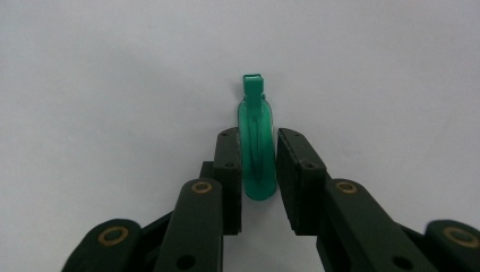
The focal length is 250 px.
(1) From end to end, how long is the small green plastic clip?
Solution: 5 centimetres
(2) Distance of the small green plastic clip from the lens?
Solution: 9 centimetres
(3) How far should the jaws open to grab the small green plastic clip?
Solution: 1 centimetre
